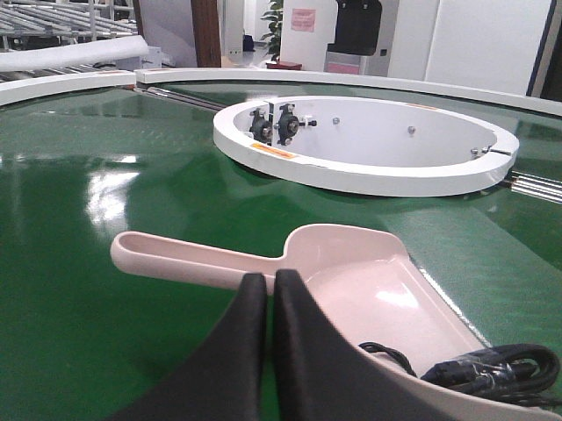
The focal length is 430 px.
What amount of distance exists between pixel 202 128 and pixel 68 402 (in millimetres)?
694

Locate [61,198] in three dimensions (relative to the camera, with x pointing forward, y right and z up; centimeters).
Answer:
(55.3, -26.0, -0.9)

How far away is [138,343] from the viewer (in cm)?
32.6

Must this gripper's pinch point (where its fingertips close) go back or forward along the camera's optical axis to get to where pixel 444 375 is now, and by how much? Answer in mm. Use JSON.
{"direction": "forward", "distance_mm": 168}

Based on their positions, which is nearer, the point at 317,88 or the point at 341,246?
the point at 341,246

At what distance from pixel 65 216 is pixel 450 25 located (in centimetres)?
357.7

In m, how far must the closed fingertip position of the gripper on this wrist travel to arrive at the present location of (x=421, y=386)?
0.17

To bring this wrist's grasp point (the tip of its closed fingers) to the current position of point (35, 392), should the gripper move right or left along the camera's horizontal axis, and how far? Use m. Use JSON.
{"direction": "left", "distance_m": 0.148}

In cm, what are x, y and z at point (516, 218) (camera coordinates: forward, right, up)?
(58.7, 33.5, -3.7)

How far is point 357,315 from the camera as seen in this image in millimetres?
371

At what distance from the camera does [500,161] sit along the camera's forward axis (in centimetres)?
69.8

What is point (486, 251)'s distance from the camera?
1.631 ft

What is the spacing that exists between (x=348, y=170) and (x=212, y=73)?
1053mm

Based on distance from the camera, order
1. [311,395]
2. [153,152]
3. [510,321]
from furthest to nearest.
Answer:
[153,152], [510,321], [311,395]

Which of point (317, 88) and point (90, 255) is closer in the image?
point (90, 255)

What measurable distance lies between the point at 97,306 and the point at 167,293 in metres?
0.06

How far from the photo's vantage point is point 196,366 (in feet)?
0.24

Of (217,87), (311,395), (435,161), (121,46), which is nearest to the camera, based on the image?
(311,395)

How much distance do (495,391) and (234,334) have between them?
27.1 centimetres

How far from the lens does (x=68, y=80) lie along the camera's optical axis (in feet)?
3.76

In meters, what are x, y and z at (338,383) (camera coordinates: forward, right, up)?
(0.067, 0.011, -0.030)

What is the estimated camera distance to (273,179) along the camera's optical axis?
2.170 ft

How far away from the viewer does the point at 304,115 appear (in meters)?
1.12

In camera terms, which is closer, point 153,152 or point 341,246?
point 341,246

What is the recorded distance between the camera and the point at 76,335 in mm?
329

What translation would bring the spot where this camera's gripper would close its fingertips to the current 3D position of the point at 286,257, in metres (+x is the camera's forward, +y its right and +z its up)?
(0.216, 0.014, -0.021)

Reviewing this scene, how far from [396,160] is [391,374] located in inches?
37.05
